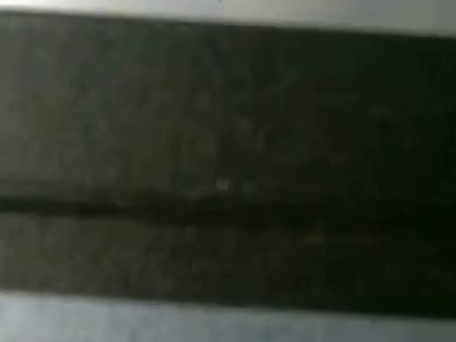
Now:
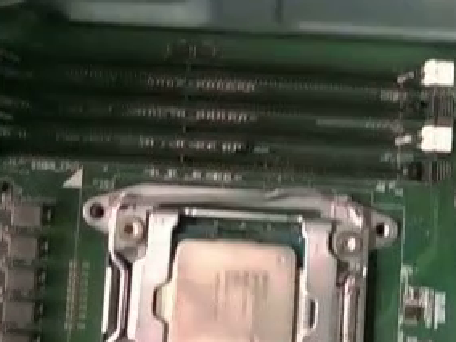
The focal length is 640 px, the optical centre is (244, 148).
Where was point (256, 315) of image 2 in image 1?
out of view
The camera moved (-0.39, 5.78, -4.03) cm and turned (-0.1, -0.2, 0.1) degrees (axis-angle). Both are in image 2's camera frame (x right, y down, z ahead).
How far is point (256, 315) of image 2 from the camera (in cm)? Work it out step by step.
Match in image 1: out of view, so can't triangulate
Depth by eye ≈ 19.9 cm
